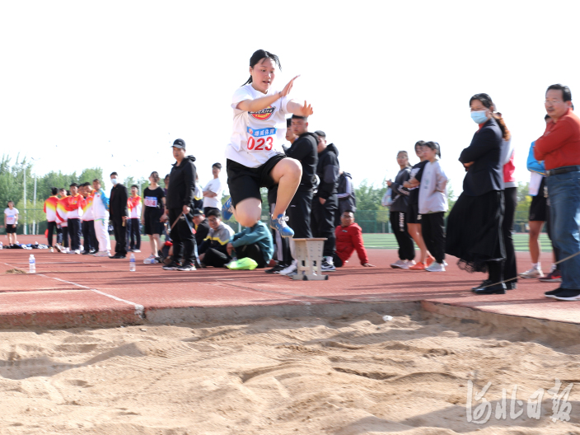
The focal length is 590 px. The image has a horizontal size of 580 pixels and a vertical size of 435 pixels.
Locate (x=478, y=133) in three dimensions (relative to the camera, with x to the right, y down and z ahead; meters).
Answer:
(1.76, -0.78, 5.52)

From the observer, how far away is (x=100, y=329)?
3.97 metres

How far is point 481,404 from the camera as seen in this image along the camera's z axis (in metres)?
2.44

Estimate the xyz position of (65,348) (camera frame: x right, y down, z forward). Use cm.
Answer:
(-133, 78, 345)

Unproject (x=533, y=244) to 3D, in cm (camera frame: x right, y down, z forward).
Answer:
(310, 34, 751)

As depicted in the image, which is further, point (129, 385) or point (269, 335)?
point (269, 335)

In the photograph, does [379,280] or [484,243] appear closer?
[484,243]

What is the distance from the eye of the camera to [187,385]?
272cm

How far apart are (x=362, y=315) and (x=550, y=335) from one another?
53.6 inches

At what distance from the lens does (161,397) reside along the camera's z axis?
260cm

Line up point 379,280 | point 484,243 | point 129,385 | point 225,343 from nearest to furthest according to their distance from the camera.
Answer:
point 129,385 → point 225,343 → point 484,243 → point 379,280

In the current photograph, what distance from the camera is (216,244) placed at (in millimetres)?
10055

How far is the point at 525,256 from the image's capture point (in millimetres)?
15180

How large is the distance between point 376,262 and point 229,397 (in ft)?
32.7

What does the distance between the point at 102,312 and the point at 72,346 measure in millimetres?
597

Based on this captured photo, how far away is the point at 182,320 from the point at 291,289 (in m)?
1.68

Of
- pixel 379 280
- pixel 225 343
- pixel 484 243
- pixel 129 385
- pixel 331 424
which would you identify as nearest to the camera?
pixel 331 424

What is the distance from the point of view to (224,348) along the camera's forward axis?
11.4 ft

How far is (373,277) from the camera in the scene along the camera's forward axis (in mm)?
7365

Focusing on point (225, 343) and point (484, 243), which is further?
point (484, 243)

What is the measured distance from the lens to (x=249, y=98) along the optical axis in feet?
15.2

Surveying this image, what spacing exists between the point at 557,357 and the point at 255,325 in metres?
1.92

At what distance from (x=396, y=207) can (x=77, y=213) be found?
10471 mm
